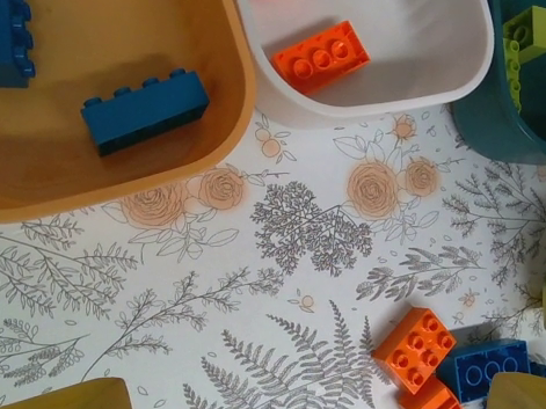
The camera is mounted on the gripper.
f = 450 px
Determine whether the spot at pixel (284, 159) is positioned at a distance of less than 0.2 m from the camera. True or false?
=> false
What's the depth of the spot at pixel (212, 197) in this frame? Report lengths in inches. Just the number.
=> 11.1
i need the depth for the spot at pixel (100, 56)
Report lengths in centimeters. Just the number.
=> 27.3
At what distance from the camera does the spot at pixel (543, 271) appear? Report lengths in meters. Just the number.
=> 0.348
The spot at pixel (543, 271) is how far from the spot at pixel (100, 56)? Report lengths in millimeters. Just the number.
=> 356
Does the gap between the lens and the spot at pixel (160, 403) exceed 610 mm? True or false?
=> false
